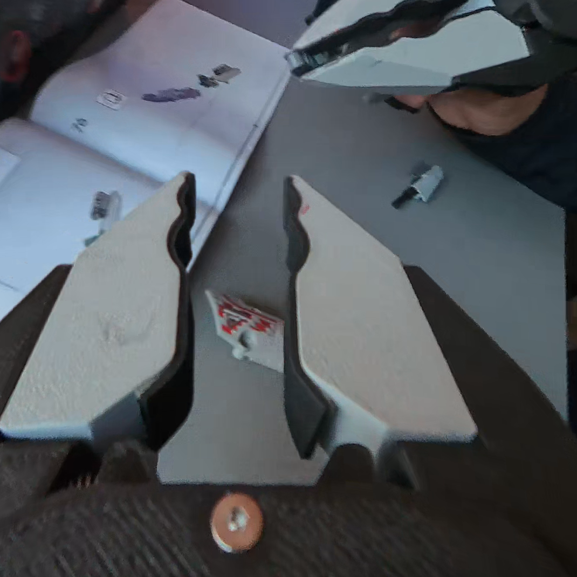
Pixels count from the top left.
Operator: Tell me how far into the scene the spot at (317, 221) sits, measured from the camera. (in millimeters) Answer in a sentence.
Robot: From where the picture was taken, the spot at (317, 221) is about 107 mm away.
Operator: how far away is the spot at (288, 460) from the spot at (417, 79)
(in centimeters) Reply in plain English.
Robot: Straight-line distance, the spot at (417, 79) to the spot at (288, 460): 17.8 cm.
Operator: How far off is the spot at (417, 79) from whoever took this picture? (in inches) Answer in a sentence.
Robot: Relative to the camera, the spot at (417, 79) sits at a depth of 7.2 in.
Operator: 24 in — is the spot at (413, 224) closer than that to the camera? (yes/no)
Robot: yes
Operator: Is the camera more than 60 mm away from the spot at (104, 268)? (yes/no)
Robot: yes
